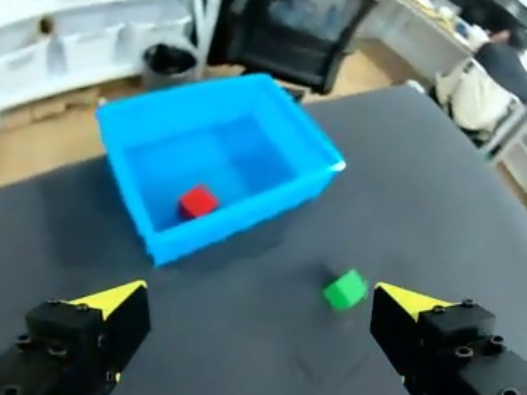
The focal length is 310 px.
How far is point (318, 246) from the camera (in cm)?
34.4
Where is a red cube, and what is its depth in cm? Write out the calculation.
Position in the image: (199, 202)
Edges: (180, 211), (213, 194)
Span in the image = sqrt((213 - 180)^2 + (211 - 194)^2) = 37 px
Actual span: about 3.7 cm
Depth = focal length * actual span / span in the image = 310 * 3.7 / 37 = 31.0 cm
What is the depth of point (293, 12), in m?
1.020
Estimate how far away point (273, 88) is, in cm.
39.1
